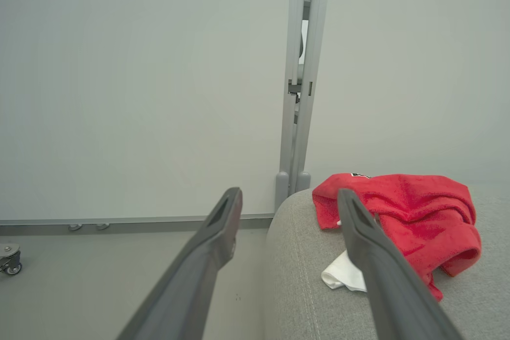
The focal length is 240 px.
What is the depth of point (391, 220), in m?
0.251
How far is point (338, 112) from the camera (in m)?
0.643
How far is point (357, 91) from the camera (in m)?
0.623
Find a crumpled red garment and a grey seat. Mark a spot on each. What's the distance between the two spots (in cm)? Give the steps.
Crumpled red garment: pixel (409, 215), depth ~ 25.6 cm
Grey seat: pixel (507, 283), depth ~ 24.9 cm
Gap in the image plane ~ 13.1 cm
Depth gap = 25.6 - 24.9 = 0.7 cm
Total distance = sqrt(gap in the image plane**2 + depth gap**2) = sqrt(13.1**2 + 0.7**2) = 13.1 cm
